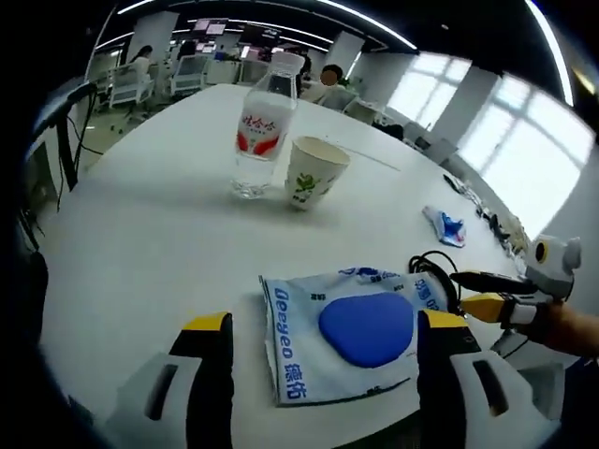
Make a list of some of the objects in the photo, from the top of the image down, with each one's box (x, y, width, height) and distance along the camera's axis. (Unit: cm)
- clear water bottle: [232, 51, 72, 147]; 15.7 cm
- white office chair: [237, 60, 32, 26]; 143.7 cm
- white office chair: [317, 86, 40, 25]; 180.1 cm
- white office chair: [343, 96, 36, 29]; 290.0 cm
- white paper cup: [285, 137, 65, 73]; 20.7 cm
- crumpled blue white wrapper: [422, 206, 43, 42]; 42.4 cm
- crumpled blue white wrapper: [260, 268, 186, 138]; 12.3 cm
- blue oval object: [319, 293, 95, 75]; 16.4 cm

